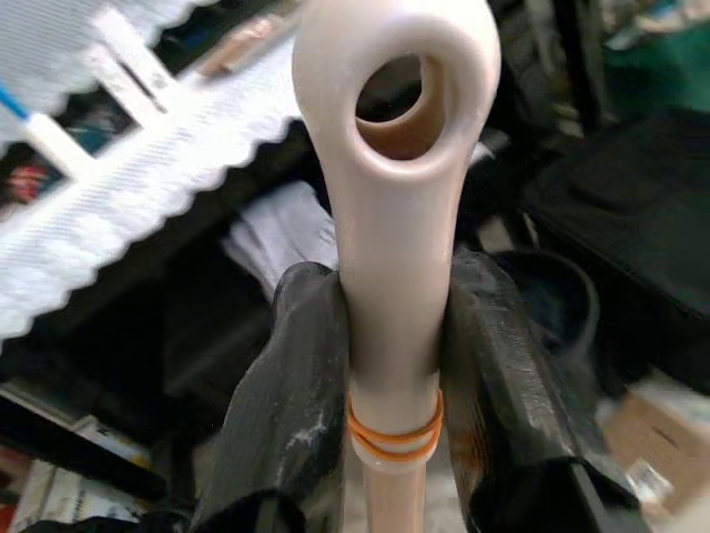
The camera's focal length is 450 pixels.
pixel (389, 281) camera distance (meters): 0.08
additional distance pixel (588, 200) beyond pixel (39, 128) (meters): 0.23
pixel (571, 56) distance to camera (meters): 0.92
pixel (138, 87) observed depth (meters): 0.68
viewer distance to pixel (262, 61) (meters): 0.61
